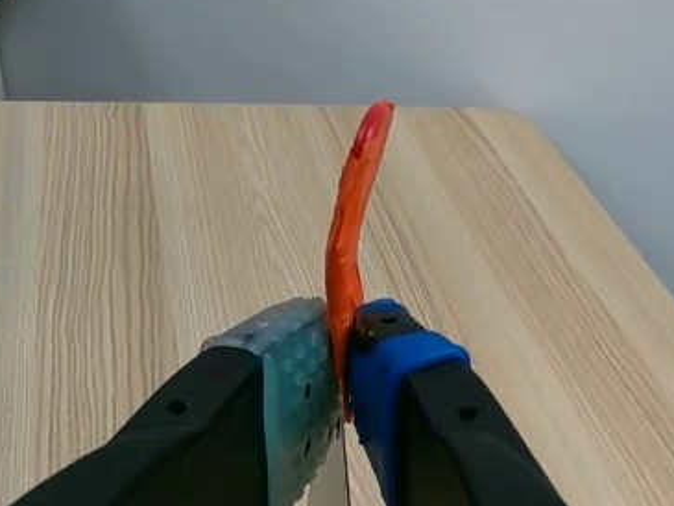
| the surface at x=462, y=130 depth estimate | 727 mm |
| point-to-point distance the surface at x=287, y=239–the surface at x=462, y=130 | 255 mm |
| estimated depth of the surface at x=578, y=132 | 753 mm |
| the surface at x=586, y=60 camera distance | 710 mm |
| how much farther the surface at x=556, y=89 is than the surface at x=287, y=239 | 173 mm |
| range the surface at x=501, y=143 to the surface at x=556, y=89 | 89 mm |
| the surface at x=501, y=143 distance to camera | 717 mm |
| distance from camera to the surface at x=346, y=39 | 790 mm |
